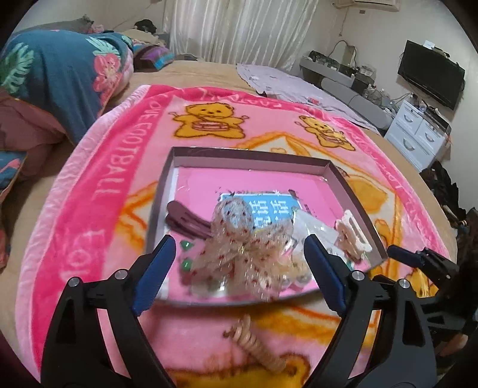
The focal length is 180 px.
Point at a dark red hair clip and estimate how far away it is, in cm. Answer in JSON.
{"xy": [185, 222], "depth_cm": 20.8}
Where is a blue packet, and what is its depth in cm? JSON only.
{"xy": [263, 206], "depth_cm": 26.3}
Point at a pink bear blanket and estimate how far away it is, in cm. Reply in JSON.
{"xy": [99, 191], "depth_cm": 22.8}
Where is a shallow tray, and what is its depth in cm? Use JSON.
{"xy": [248, 157], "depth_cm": 31.0}
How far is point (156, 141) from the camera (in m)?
0.339
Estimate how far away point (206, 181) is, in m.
0.283
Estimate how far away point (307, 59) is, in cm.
216.5
